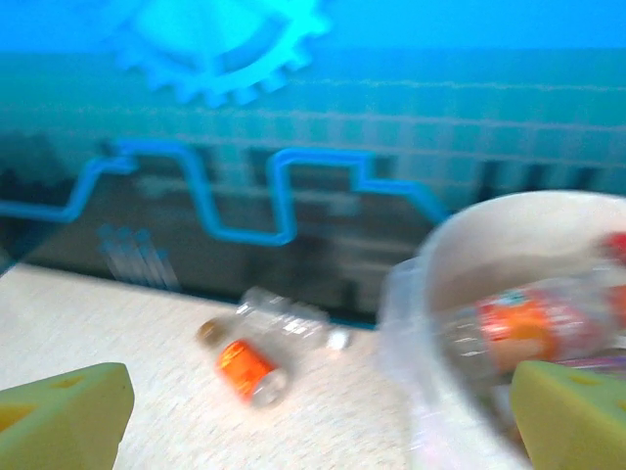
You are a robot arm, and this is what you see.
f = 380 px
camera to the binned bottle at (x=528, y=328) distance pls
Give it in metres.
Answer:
0.265
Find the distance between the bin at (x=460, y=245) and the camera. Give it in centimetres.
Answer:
31.2
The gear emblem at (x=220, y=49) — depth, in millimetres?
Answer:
381
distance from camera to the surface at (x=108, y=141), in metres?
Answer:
0.500
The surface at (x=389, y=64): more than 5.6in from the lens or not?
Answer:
Yes.
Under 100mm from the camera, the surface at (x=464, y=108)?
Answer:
No.
